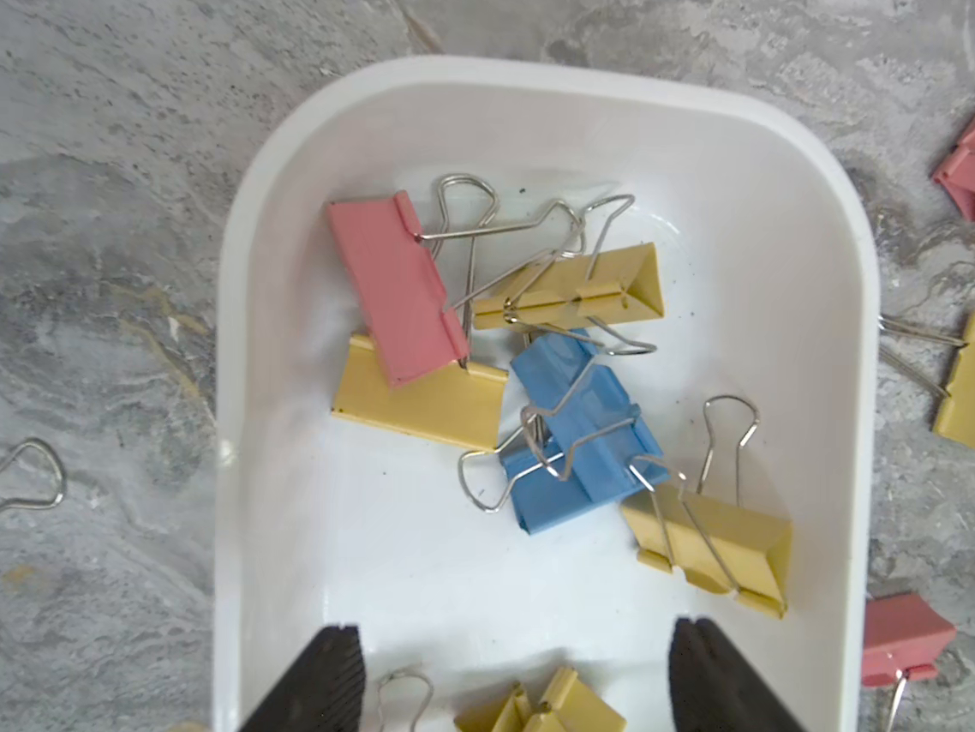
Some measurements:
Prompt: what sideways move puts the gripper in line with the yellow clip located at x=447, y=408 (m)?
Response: 0.021 m left

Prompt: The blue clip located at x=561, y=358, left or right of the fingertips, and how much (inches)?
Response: 0.6 in right

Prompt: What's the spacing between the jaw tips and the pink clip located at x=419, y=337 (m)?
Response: 0.087 m

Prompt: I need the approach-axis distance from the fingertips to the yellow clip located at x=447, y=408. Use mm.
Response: 83 mm

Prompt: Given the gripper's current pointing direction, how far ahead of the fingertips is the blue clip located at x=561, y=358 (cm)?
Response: 9.3 cm

